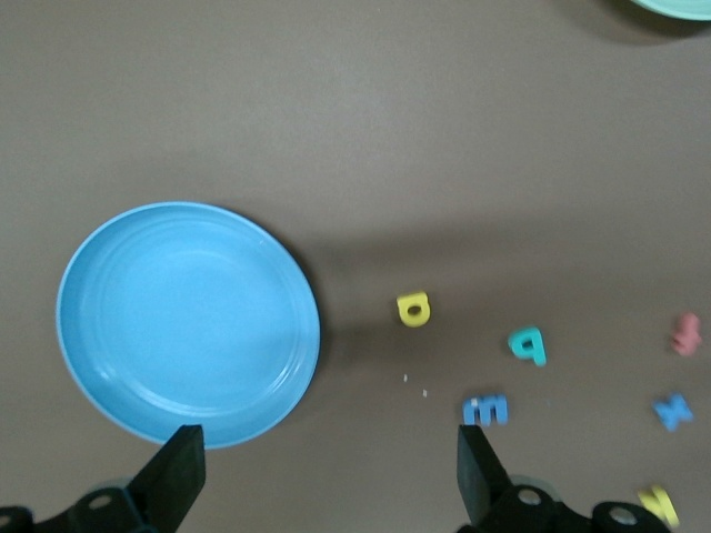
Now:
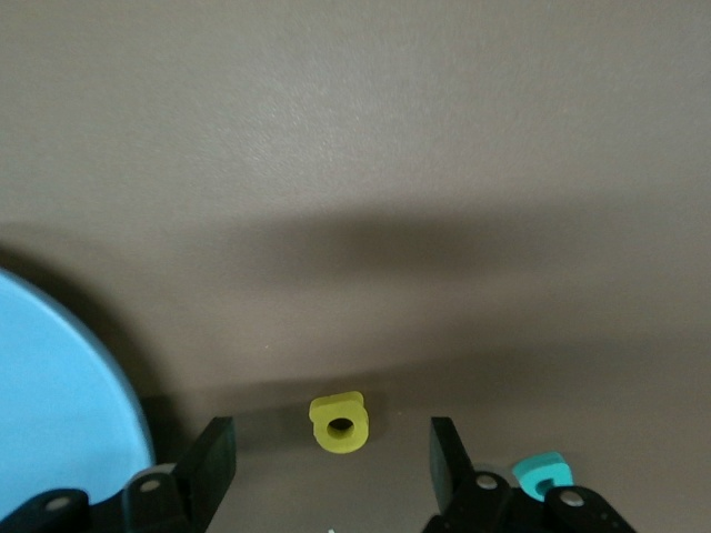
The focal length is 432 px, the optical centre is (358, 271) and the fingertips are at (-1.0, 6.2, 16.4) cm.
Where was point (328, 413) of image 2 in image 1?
[408, 302]
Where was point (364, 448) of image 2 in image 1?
[427, 323]
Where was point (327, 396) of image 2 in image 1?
[407, 293]
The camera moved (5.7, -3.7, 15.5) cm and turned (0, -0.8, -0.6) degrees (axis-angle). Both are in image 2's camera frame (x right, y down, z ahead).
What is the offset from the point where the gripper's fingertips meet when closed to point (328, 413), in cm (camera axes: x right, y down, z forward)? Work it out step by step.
Same point in image 1: (408, 302)
Lens distortion: small
With the camera's turn undone = (408, 302) rotated by (0, 0.8, 0.6) degrees = (414, 303)
Shift in y = 303 - 413 = -110 px
Pixels from centre = 303 - 271 = 32 px
Depth = (focal length · move down - pixels from centre · move ahead) / shift = (432 · (-3.7) - 32 · 15.5) / (-110) = (-1598.4 - 496) / (-110) = -2094.4 / (-110) = 19.0 cm
Right of the camera = (x - centre x) · depth / focal length = (328 - 358) · 19.0 / 432 = -1.3 cm
Down from the camera = (y - centre y) · depth / focal length = (413 - 271) · 19.0 / 432 = 6.2 cm
Offset = (right, down, depth) - fingertips = (-1.3, 6.2, 19.0) - (-1.0, 6.2, 16.4) = (-0.3, 0.0, 2.6) cm
Between the fingers? no
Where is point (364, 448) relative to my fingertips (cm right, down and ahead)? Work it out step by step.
Same point in image 1: (427, 323)
Lens distortion: small
With the camera's turn undone = (427, 323) rotated by (0, 0.8, 0.6) degrees = (433, 324)
Shift in y = 324 - 448 = -124 px
Pixels from centre = 324 - 271 = 53 px
Depth = (focal length · move down - pixels from centre · move ahead) / shift = (432 · (-3.7) - 53 · 15.5) / (-124) = (-1598.4 - 821.5) / (-124) = -2419.9 / (-124) = 19.5 cm
Right of the camera = (x - centre x) · depth / focal length = (364 - 358) · 19.5 / 432 = 0.3 cm
Down from the camera = (y - centre y) · depth / focal length = (448 - 271) · 19.5 / 432 = 8.0 cm
Offset = (right, down, depth) - fingertips = (0.3, 8.0, 19.5) - (-1.0, 6.2, 16.4) = (1.3, 1.8, 3.1) cm
Between the fingers? no
